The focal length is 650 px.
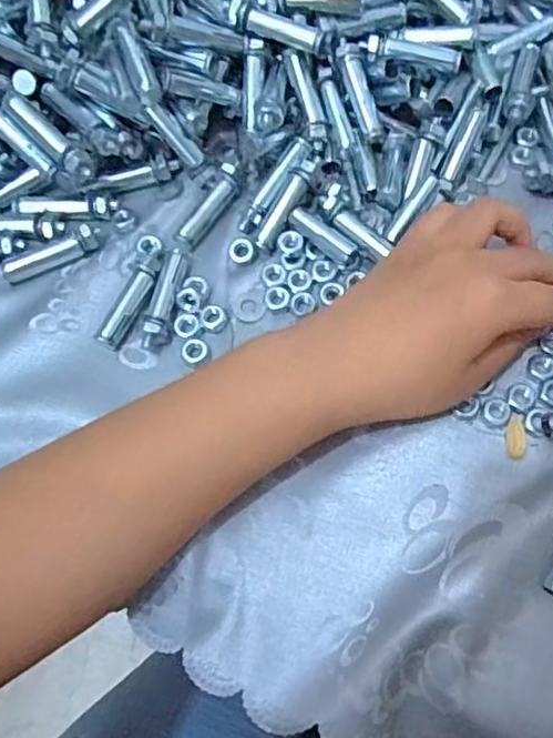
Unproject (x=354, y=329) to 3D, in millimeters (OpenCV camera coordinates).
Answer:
(32, -16, 267)

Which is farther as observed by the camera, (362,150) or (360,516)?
(362,150)

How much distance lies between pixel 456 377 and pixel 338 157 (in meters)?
0.150

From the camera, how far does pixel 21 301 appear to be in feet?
1.132

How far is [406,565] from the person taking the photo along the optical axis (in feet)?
0.915

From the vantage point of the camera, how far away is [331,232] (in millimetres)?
337

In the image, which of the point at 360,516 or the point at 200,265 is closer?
the point at 360,516

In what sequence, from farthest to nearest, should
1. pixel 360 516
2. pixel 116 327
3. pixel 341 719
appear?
pixel 116 327, pixel 360 516, pixel 341 719

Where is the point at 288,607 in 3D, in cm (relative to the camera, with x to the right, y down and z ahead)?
(0.6, 10.3, 27.9)

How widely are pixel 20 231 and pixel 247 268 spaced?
0.121m

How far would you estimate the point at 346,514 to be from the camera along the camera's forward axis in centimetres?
29.2

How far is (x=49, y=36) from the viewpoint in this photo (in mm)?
339

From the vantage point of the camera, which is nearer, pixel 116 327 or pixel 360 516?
pixel 360 516

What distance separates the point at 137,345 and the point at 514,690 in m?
0.231

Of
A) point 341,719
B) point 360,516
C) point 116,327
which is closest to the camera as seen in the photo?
point 341,719

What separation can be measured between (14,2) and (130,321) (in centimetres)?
16.9

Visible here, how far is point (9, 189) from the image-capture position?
35.8 centimetres

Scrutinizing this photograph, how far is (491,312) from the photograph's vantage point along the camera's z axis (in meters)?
0.260

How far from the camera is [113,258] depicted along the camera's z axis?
0.348 m

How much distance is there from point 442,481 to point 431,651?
0.074m

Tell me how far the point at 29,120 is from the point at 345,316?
0.638 feet

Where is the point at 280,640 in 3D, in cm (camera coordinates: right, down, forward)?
(0.2, 11.5, 27.3)

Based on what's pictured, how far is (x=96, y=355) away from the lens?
1.074 feet
